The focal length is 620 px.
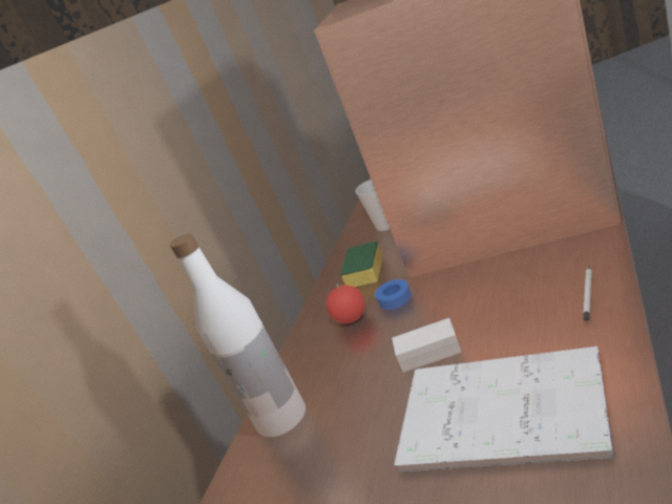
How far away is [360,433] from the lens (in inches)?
31.54

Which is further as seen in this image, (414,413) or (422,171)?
(422,171)

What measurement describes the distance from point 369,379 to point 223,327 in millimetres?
234

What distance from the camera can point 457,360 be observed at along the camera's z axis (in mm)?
849

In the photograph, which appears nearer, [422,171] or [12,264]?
[12,264]

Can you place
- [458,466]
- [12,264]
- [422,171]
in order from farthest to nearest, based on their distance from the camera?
1. [422,171]
2. [12,264]
3. [458,466]

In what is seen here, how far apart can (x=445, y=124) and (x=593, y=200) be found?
26.8 centimetres

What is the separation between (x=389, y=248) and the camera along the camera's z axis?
3.973 ft

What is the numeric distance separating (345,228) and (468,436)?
2.367 ft

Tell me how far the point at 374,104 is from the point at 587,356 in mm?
475

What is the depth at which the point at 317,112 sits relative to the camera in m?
1.814

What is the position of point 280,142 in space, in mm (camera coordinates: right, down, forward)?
(-138, -277, 1578)

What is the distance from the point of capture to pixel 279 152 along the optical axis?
1563 millimetres

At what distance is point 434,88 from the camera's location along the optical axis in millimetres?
917

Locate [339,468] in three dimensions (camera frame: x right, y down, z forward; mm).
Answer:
(5, 266, 762)

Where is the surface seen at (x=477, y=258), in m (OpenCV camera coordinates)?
(0.242, 0.012, 1.050)

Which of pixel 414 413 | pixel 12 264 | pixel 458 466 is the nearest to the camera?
pixel 458 466

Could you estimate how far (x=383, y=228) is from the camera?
1.284 m

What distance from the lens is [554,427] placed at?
672 mm

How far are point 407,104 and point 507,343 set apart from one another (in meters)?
0.383

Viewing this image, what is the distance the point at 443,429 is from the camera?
2.407 ft

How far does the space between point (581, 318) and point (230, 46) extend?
101.1cm
